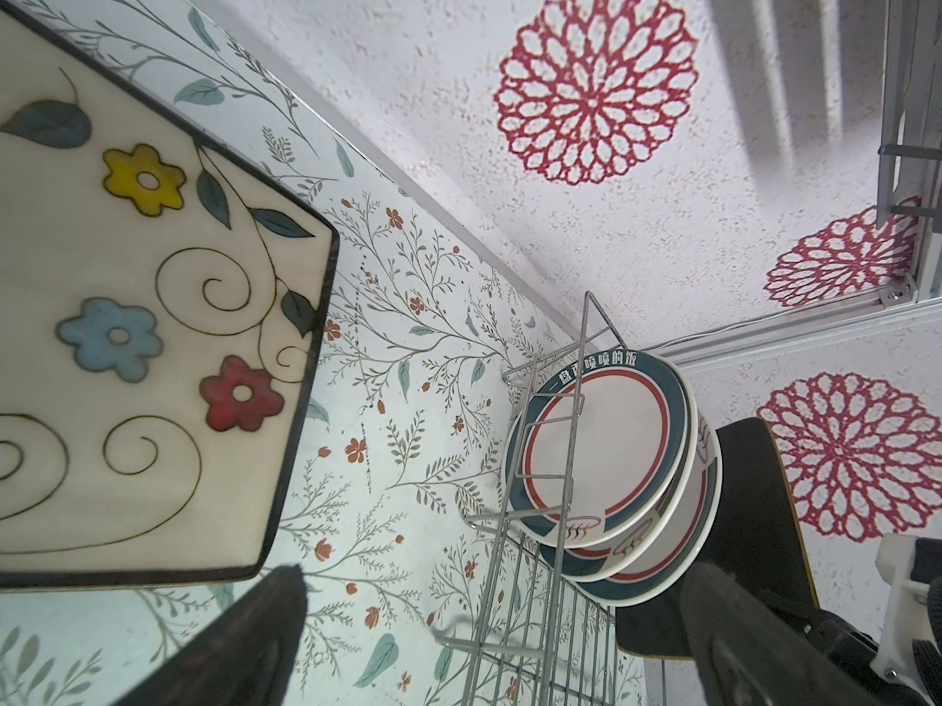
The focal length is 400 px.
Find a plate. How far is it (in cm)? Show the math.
Position in the image: (663, 561)
Edge pixels: (607, 604), (721, 472)
Size in pixels = √((721 - 607)² + (604 - 472)²) = 174 px
Physical size ≈ 13.9 cm
Depth = focal length × physical size / size in pixels = 400 × 13.9 / 174 = 32.0 cm
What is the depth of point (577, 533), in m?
0.301
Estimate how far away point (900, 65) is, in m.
0.220
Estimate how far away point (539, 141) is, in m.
0.396
